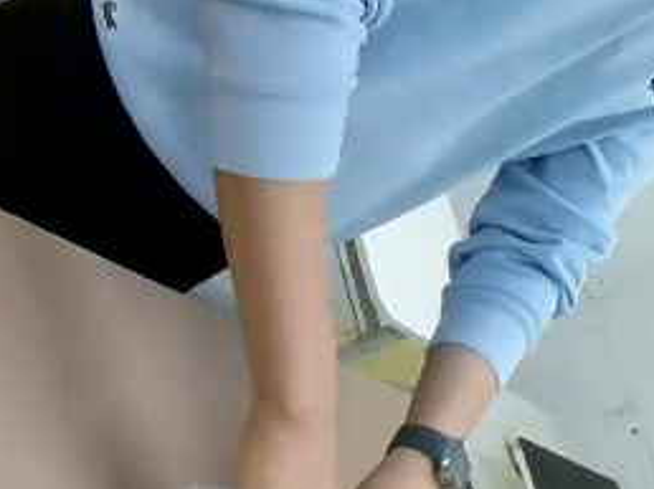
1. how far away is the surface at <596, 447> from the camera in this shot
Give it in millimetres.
3127
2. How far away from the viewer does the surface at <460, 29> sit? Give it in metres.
0.643
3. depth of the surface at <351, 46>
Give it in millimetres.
526
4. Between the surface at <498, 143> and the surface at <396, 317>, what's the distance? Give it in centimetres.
57.2
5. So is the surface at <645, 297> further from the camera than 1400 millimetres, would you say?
yes
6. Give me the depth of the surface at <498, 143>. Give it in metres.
0.733
